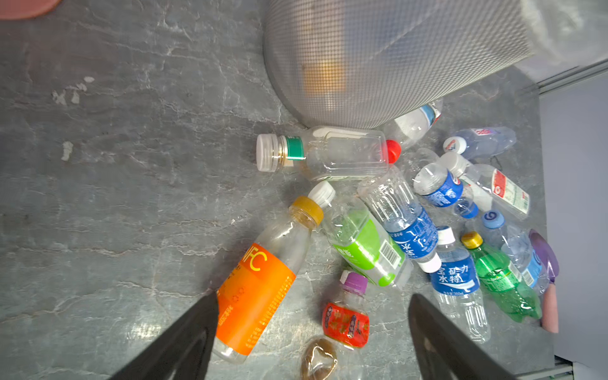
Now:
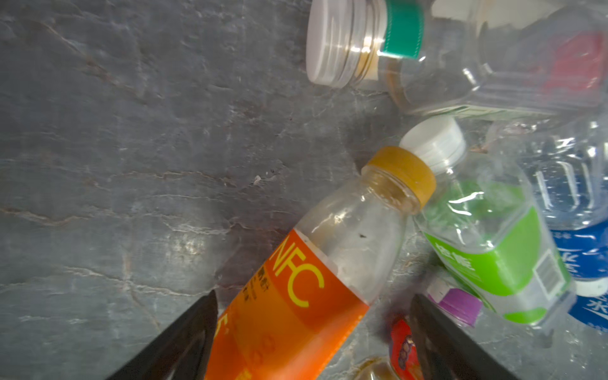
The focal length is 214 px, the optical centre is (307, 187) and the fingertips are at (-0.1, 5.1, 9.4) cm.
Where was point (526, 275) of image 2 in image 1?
[377, 254]
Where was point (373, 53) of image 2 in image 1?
[284, 157]
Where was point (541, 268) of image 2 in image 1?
[384, 250]
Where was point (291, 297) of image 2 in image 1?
[251, 268]
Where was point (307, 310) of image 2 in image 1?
[259, 271]
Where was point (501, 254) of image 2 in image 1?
[359, 243]
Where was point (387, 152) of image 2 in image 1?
[299, 199]
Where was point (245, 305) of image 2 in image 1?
[228, 280]
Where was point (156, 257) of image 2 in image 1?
[173, 272]
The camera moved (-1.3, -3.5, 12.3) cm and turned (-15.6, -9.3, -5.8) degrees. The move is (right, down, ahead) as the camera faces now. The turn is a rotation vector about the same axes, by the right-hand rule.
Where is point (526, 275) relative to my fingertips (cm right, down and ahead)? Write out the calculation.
Match in image 1: (377, 254)
Lens distortion: small
Without the rotation = (377, 254) rotated by (15.6, 9.3, 5.8) degrees = (409, 204)
Disparity in x = 409 - 526 = -117 px
Pixels from centre = 409 - 307 = 102 px
Depth = (focal length × move right - pixels from centre × move ahead) / disparity = (214 × (-1.3) - 102 × 12.3) / (-117) = (-278.2 - 1254.6) / (-117) = -1532.8 / (-117) = 13.1 cm
Right of the camera ≈ 13.4 cm
Down from the camera ≈ 5.1 cm
From the fingertips = (right, down, depth) - fingertips = (13.4, 5.1, 13.1) - (-0.1, 5.1, 9.4) = (13.5, 0.0, 3.7) cm
Between the fingers? no
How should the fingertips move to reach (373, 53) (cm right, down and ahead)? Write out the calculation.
Match in image 1: (284, 157)
Lens distortion: small
Without the rotation = (284, 157) rotated by (15.6, 9.3, 5.8) degrees = (325, 93)
Disparity in x = 325 - 373 = -48 px
Pixels from centre = 325 - 307 = 18 px
Depth = (focal length × move right - pixels from centre × move ahead) / disparity = (214 × (-1.3) - 18 × 12.3) / (-48) = (-278.2 - 221.4) / (-48) = -499.6 / (-48) = 10.4 cm
Right of the camera ≈ 3.2 cm
Down from the camera ≈ -6.1 cm
From the fingertips = (right, down, depth) - fingertips = (3.2, -6.1, 10.4) - (-0.1, 5.1, 9.4) = (3.3, -11.2, 1.0) cm
Between the fingers? no
